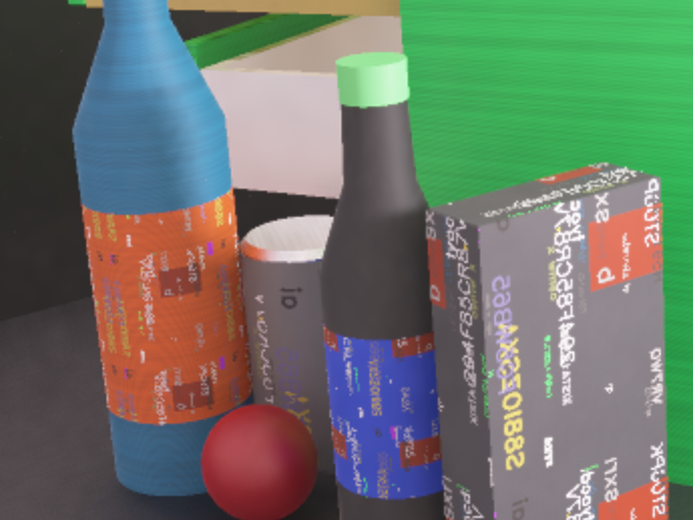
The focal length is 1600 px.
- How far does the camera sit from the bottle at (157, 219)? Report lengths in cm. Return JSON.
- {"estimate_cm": 77.2}
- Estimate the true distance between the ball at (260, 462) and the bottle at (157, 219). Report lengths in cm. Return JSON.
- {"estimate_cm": 12.6}
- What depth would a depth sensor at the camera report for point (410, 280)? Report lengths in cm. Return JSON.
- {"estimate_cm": 68.1}
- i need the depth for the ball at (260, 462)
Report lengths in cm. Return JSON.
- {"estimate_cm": 75.5}
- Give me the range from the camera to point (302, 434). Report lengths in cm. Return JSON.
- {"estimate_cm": 77.1}
